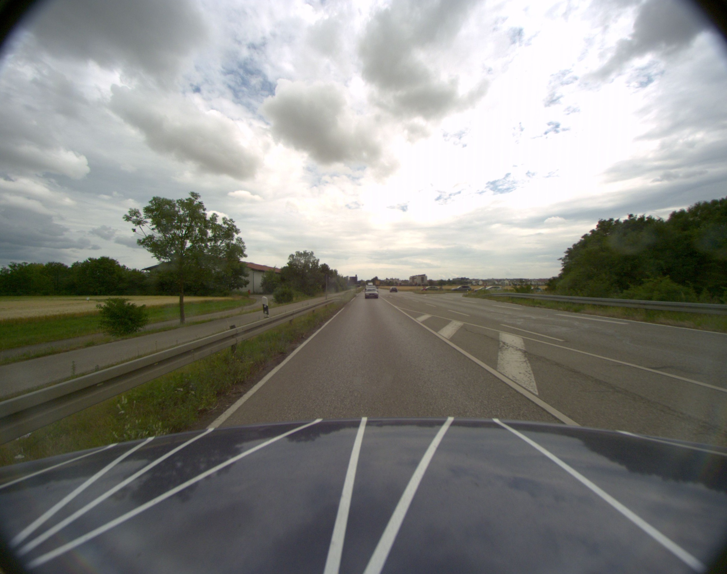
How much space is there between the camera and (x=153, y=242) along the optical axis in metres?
12.3

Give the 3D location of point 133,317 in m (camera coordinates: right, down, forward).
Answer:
(-9.48, 1.15, 10.45)

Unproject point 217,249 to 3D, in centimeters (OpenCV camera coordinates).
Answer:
(-746, -202, 1292)

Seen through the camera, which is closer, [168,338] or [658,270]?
[168,338]

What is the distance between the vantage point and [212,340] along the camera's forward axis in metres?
8.98

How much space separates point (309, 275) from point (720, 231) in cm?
4815

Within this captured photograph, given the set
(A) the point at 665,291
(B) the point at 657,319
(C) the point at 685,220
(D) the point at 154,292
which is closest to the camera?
(B) the point at 657,319

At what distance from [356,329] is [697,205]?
115 feet

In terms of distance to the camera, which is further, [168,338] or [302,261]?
[302,261]

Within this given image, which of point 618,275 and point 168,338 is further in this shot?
point 618,275

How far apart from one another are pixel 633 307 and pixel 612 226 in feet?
87.4

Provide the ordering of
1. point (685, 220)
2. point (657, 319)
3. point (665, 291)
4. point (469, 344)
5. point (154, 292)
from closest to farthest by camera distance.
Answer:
point (469, 344)
point (657, 319)
point (665, 291)
point (685, 220)
point (154, 292)

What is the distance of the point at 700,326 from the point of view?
7522 mm

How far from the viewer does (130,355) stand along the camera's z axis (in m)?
7.12

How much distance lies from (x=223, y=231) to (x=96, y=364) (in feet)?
29.2

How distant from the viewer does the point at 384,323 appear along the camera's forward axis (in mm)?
11320

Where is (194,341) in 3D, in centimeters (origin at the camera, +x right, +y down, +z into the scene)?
(-595, 180, 893)

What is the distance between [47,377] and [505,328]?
1248 centimetres

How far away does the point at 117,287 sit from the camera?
49.5m

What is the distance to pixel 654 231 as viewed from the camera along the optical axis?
18547 mm

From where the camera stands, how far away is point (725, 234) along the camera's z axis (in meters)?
20.6

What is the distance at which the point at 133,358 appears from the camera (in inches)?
265

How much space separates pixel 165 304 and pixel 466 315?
2986 cm
